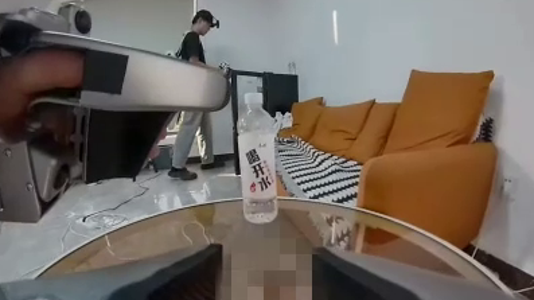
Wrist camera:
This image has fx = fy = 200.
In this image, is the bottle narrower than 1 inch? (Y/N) N
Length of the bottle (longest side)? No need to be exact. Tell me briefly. The longest visible dimension of the bottle is 10 inches.
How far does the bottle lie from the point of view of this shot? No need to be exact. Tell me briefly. Measured from the camera, the bottle is 14 inches away.
